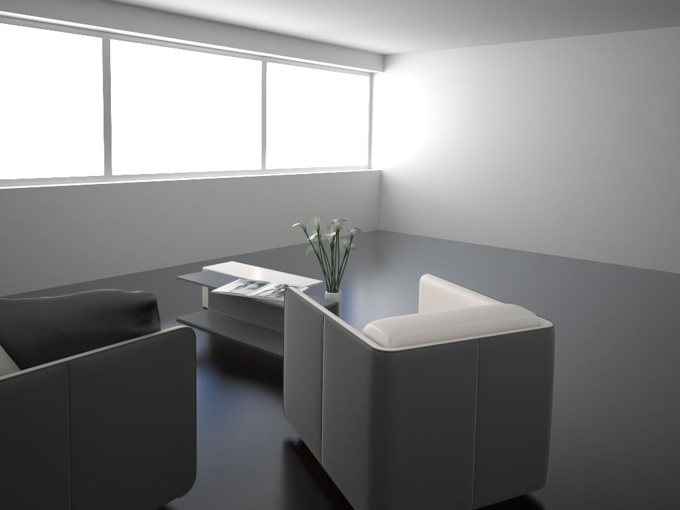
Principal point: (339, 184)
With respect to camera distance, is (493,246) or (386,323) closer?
(386,323)

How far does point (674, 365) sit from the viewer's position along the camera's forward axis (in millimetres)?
3501

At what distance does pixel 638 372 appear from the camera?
3.38 metres

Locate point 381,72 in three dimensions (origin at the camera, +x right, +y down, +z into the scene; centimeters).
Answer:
(59, -160, 834)

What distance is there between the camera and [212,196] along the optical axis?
6.22 m

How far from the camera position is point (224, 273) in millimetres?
4329

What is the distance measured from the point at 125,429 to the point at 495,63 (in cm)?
634

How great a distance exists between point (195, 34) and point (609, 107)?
446cm

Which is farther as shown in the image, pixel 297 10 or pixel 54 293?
pixel 297 10

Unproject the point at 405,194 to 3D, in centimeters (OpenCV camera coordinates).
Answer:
(91, 13, 817)

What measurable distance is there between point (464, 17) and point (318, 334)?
4229mm

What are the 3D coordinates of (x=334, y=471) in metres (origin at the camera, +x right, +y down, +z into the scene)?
(-0.02, 1.05, 2.15)

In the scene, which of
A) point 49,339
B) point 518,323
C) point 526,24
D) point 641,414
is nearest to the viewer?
point 49,339

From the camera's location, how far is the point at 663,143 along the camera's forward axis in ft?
19.8

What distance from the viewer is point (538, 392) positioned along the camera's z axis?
2093mm

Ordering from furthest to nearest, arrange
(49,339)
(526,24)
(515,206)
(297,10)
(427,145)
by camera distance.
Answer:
1. (427,145)
2. (515,206)
3. (526,24)
4. (297,10)
5. (49,339)

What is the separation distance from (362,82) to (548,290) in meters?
4.41

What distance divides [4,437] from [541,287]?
4.62 meters

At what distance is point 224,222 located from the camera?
636 cm

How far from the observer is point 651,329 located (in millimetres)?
4183

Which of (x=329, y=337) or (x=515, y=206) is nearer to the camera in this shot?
(x=329, y=337)

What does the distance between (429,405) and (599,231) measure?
5262 mm

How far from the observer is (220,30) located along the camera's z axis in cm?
615
